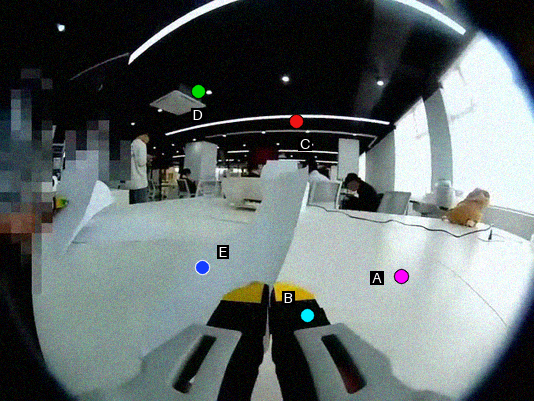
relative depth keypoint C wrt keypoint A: 427cm
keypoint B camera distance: 7cm
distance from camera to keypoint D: 282cm
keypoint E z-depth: 24cm
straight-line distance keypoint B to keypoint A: 23cm
